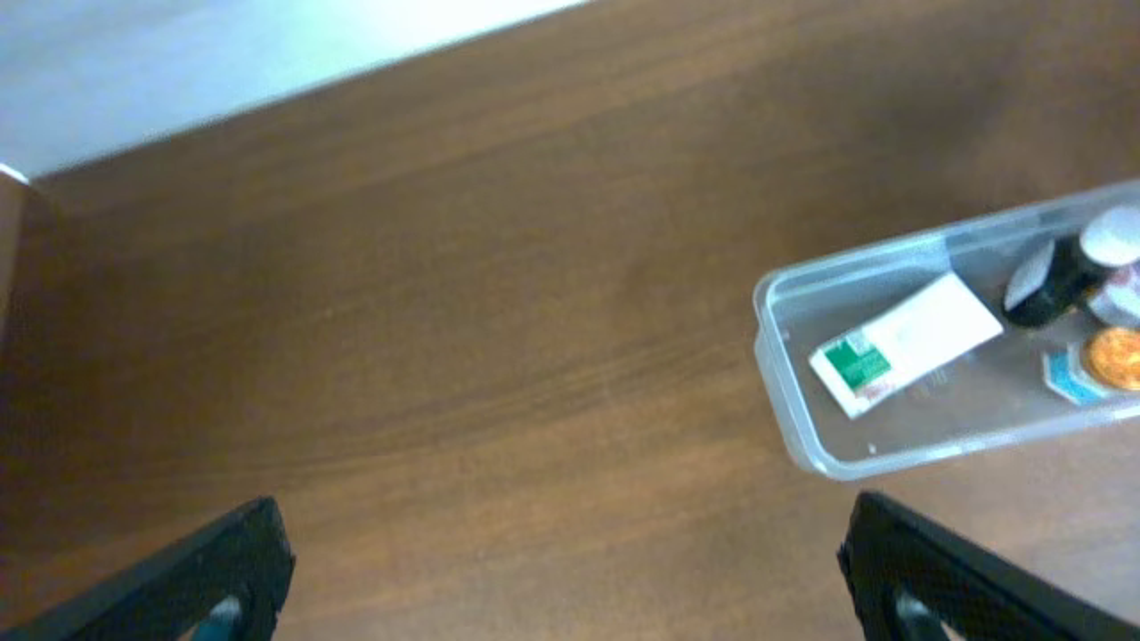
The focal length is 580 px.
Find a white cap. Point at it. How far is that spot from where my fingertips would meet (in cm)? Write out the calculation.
Where the fingertips would meet: pixel (564, 526), depth ≈ 9.5 cm
White cap: pixel (1110, 237), depth ≈ 33.9 cm
Ahead = object depth - fingertip depth = 33.9 - 9.5 = 24.4 cm
Right of the fingertips ≈ 32.1 cm
Down from the fingertips ≈ -8.3 cm
Distance = √(ahead² + right² + down²) = √(24.4² + 32.1² + (-8.3)²) = 41.2 cm
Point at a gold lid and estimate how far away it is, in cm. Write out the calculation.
Position in the image: (1114, 346)
Opposite edges: (1111, 328), (1111, 385)
Size in pixels = 385 - 328 = 57 px
True size ≈ 3.7 cm
Depth = focal length · true size / size in pixels = 580 · 3.7 / 57 = 37.6 cm
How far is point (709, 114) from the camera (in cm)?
53.7
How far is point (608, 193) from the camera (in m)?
0.525
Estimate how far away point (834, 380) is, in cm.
40.7
